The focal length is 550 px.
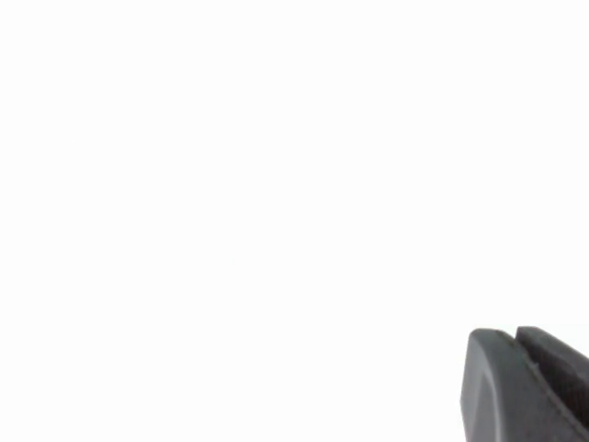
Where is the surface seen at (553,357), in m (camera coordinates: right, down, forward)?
(0.045, 0.022, 0.096)

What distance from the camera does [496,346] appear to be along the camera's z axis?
0.328 ft

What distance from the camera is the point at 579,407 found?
0.282 ft

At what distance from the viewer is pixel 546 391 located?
0.278ft

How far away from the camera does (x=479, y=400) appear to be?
102 millimetres

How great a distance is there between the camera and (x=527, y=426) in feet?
0.248

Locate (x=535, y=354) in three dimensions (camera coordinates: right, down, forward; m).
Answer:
(0.043, 0.022, 0.099)

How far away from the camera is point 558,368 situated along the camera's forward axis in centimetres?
9.3

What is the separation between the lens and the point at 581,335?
1.397ft

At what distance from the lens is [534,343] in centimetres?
10.2

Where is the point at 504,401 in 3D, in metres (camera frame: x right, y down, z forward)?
(0.032, 0.026, 0.083)

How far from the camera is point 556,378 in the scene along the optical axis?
0.302 feet
